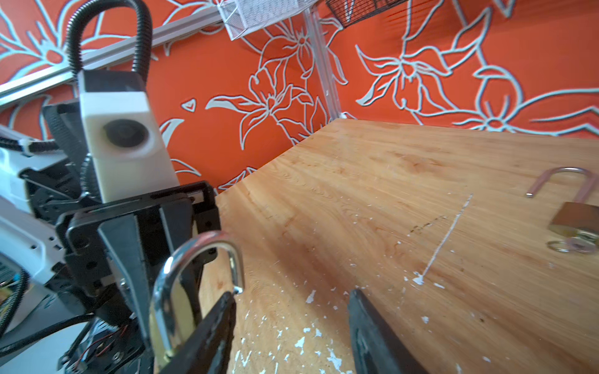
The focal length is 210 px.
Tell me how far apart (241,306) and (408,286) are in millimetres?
241

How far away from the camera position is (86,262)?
14.5cm

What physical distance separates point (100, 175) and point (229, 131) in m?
0.586

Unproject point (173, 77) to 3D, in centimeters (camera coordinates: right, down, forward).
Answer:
(-33.2, -27.1, 59.0)

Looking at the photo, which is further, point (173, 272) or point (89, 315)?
point (89, 315)

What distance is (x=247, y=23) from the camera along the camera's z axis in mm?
499

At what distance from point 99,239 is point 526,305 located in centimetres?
37.4

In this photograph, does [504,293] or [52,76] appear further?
[52,76]

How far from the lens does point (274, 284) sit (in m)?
0.335

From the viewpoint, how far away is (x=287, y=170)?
63.7 centimetres

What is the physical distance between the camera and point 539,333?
190 mm

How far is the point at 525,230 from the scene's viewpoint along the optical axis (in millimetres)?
261

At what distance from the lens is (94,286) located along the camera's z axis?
15.8 centimetres

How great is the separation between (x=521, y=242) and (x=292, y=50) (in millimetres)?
737

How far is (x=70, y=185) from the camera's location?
0.758ft

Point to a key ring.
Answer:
(563,246)

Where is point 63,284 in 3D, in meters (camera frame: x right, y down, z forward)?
(-0.325, 0.139, 0.298)
